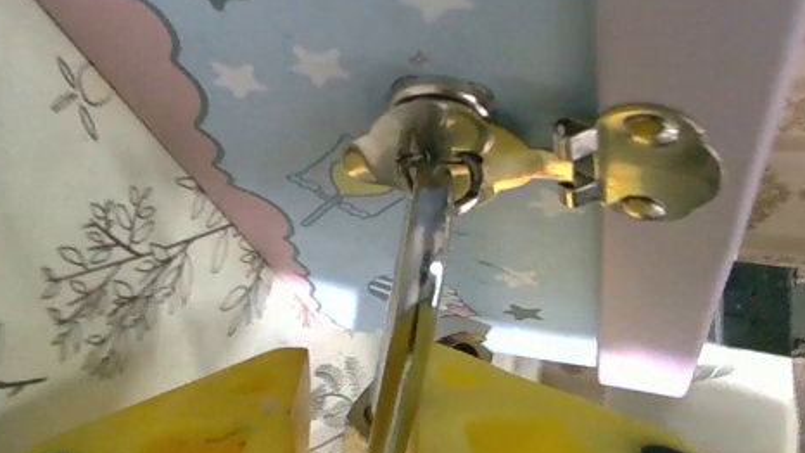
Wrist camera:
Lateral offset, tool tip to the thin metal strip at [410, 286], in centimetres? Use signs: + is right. +0.5
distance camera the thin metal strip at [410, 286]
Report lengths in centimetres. 6.8
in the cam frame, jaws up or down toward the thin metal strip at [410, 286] up
